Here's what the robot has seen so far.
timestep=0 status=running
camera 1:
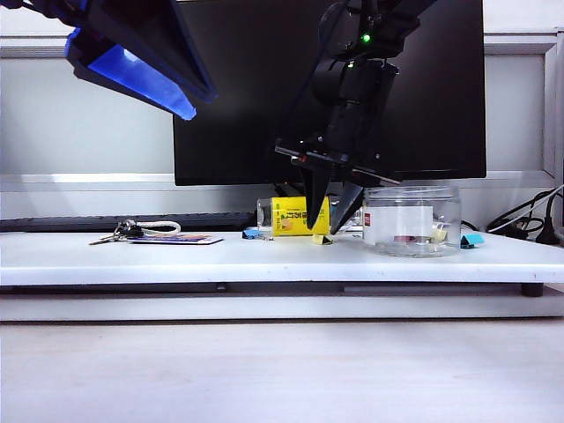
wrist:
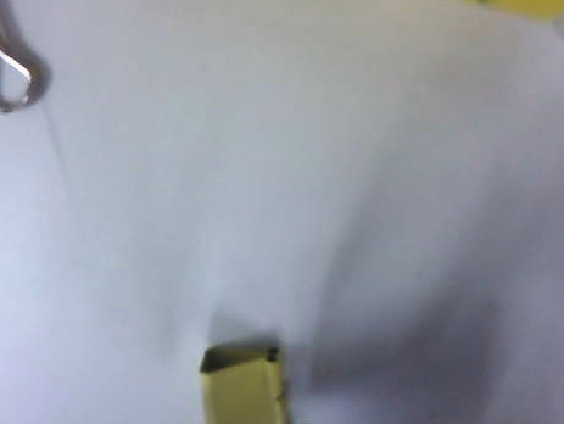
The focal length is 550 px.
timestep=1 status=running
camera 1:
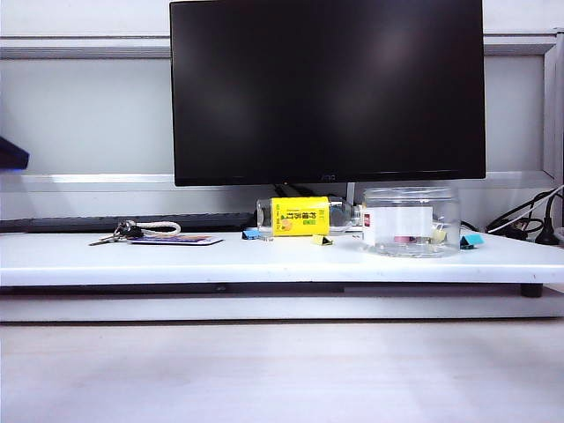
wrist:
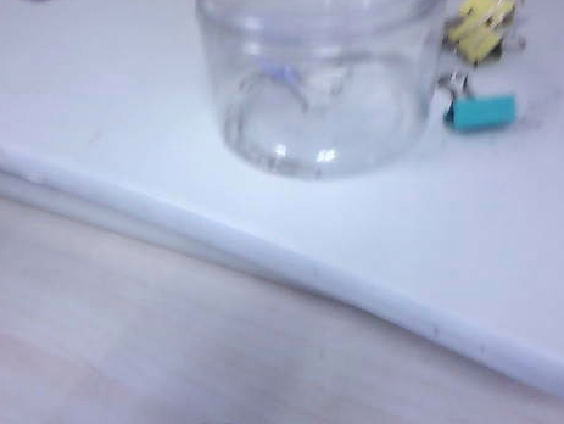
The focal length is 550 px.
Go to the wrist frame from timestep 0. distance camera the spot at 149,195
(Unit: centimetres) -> 11.3
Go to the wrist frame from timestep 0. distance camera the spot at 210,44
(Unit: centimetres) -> 10.4
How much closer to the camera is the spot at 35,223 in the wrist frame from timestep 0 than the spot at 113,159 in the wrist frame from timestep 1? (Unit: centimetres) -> 12.8
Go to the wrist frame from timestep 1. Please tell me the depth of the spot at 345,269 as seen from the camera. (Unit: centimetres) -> 19.4
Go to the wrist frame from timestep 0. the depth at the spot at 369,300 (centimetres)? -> 10.7
